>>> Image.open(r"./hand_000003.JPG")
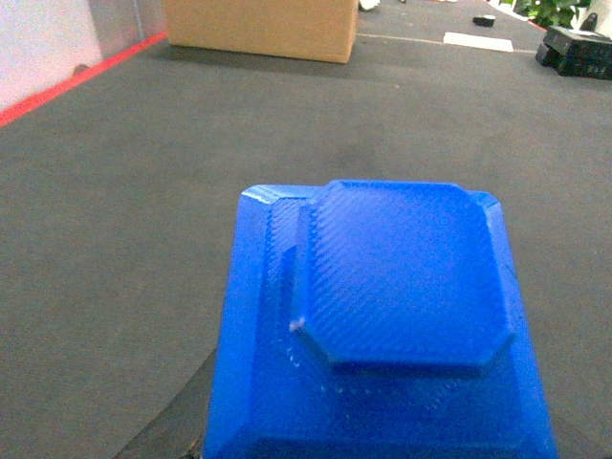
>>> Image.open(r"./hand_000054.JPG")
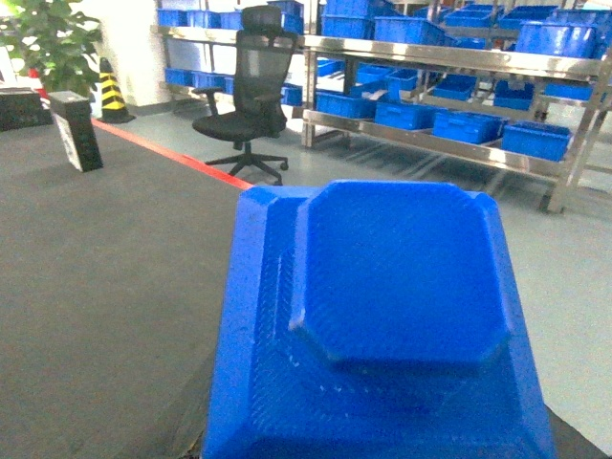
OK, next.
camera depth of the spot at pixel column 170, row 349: 37 cm
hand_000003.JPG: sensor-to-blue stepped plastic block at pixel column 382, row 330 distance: 6 cm
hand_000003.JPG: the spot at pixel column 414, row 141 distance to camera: 64 cm
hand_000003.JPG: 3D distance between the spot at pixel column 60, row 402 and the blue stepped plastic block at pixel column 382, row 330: 29 cm
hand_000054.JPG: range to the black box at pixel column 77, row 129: 73 cm
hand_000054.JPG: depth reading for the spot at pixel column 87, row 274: 47 cm
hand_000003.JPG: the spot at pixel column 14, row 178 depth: 48 cm
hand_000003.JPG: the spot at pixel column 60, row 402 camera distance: 27 cm
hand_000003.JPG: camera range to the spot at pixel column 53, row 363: 29 cm
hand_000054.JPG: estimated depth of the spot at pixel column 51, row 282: 45 cm
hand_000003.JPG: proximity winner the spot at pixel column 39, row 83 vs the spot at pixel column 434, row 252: the spot at pixel column 434, row 252
